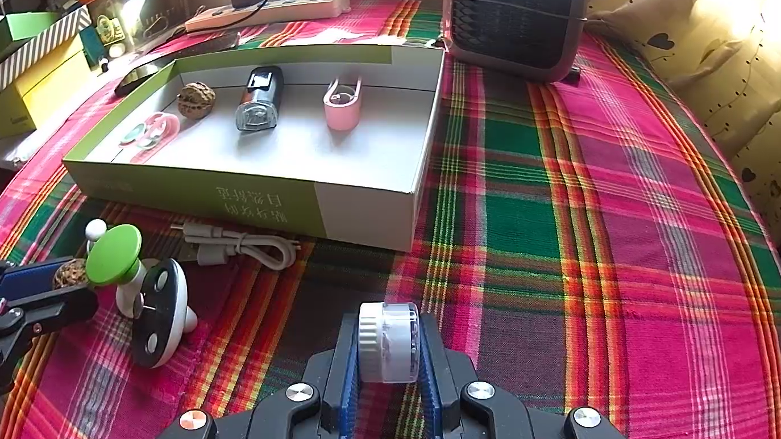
**Question:** If you ran np.fliplr on the photo, which side would the heater appear on, left or right?
**Answer:** left

**Question:** If this photo were flipped top to bottom, which half would the heater appear in, left or right?
**Answer:** right

